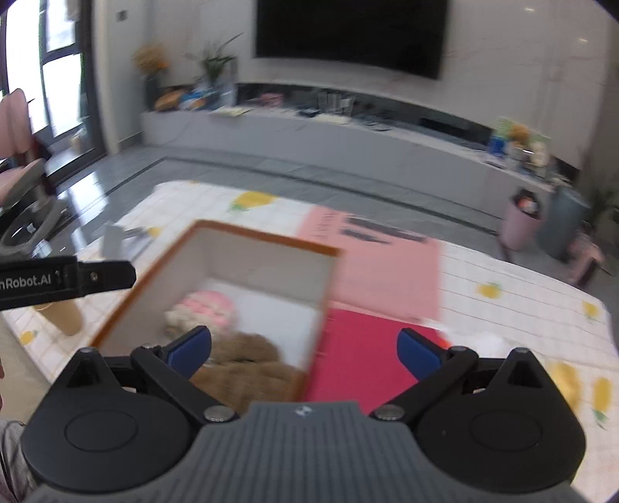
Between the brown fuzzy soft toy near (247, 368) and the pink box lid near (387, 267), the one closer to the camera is the brown fuzzy soft toy.
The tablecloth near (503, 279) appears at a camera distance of 48.6 centimetres.
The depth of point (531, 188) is 126.9 centimetres.
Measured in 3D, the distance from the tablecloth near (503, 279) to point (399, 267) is 23.3 centimetres.
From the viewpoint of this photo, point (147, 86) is 179.2 centimetres away.
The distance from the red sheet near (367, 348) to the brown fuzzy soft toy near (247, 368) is 12.8 centimetres.
